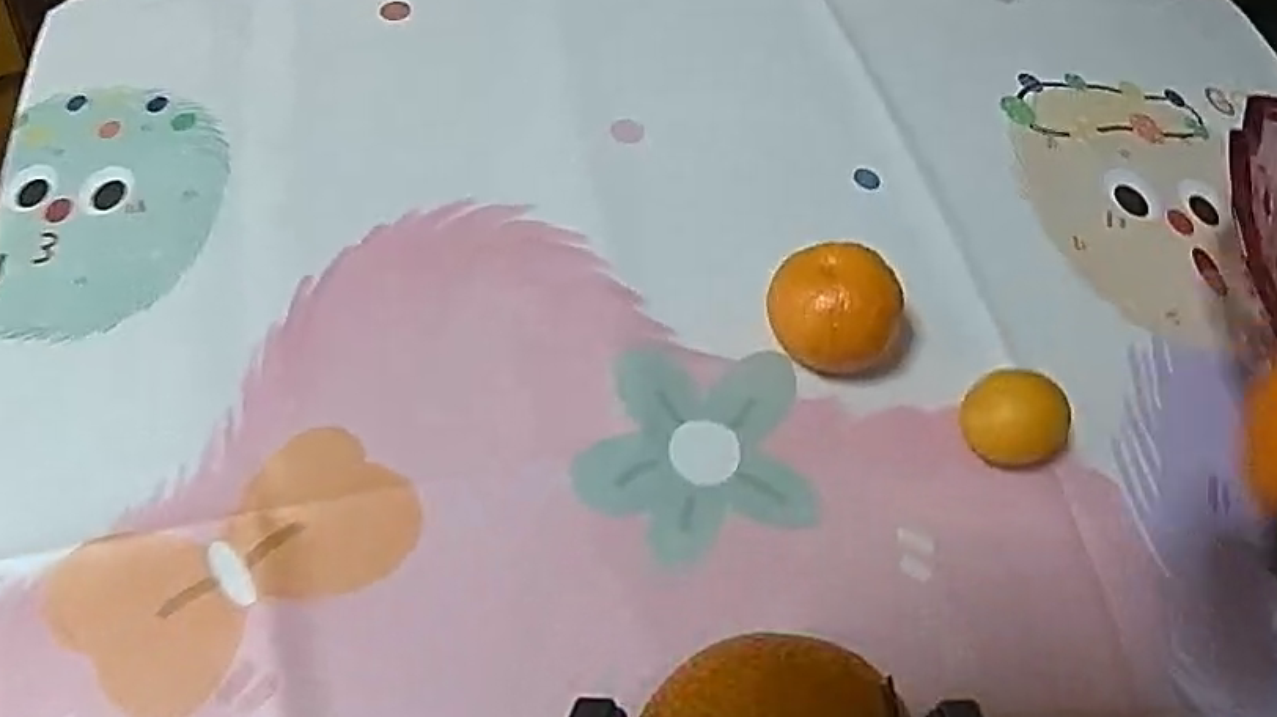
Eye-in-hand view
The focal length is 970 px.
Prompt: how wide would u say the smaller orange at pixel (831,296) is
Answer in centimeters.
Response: It measures about 4.1 cm.

